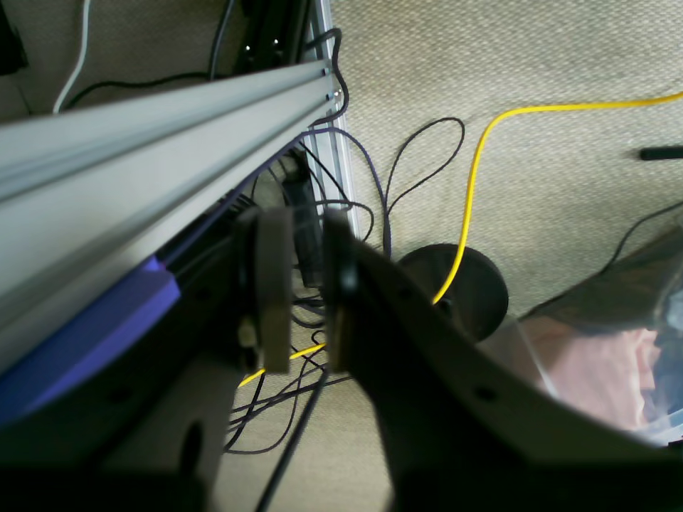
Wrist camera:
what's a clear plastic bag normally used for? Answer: Holding and carrying items
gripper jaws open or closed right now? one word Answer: Open
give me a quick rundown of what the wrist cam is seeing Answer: The camera looks down past the dark gripper jaws at a beige, carpet-like surface with a tangle of thin dark cables and a yellow cord running over a black round object. Pale metal profiles cross the left side with a blue-purple item below them. A clear plastic bag with something pink inside sits at the right.
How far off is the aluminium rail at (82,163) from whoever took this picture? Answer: 144 mm
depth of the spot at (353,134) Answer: 651 mm
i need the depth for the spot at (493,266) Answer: 716 mm
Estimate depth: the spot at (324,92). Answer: 508 mm
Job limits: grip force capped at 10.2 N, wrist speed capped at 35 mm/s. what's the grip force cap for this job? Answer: The grip force is capped at 10.2 N.
